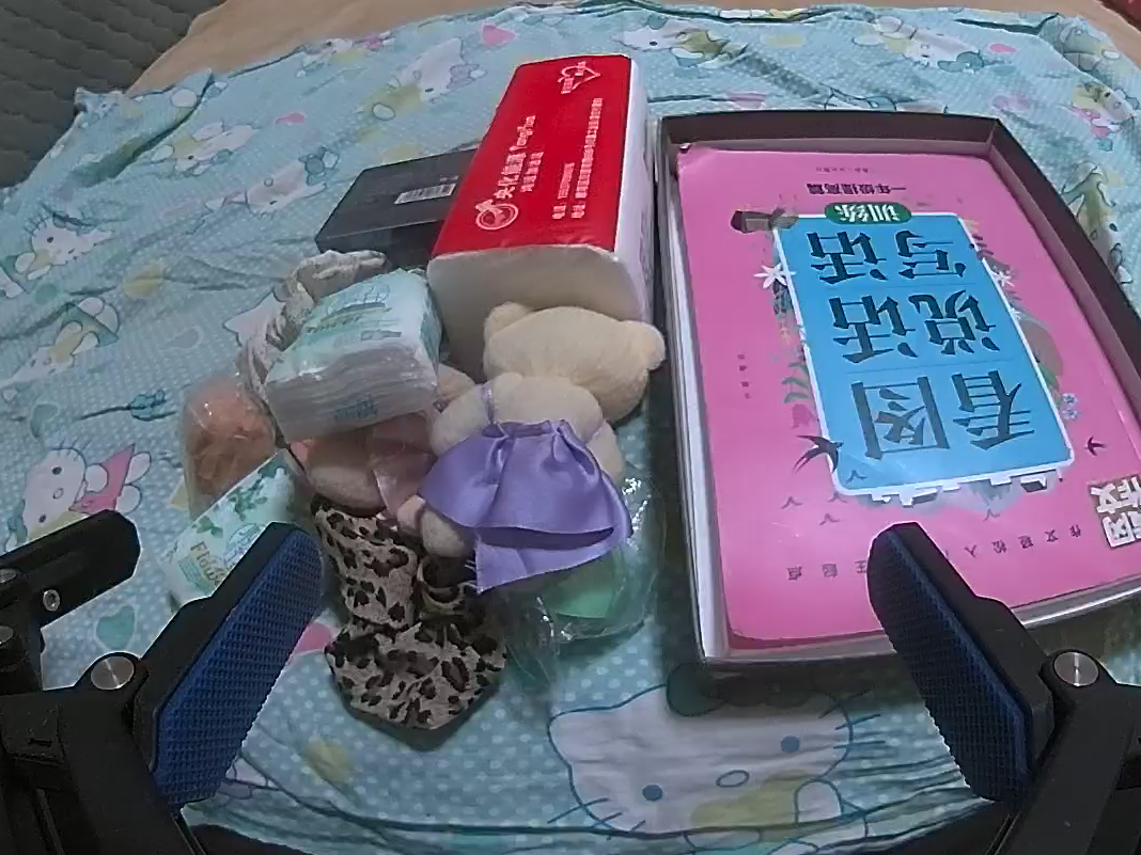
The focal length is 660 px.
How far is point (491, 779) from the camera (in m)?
0.183
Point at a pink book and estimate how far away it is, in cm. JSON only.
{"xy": [899, 355], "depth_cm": 27.1}
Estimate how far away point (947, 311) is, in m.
0.284
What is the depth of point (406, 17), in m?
0.642
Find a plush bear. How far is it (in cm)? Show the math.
Position in the image: (608, 355)
Edge pixels: (485, 336), (646, 377)
Span in pixels = sqrt((646 - 485)^2 + (377 - 336)^2) = 166 px
Physical span: about 5.7 cm
Distance from the camera = focal length * physical span / span in pixels = 660 * 5.7 / 166 = 22.7 cm
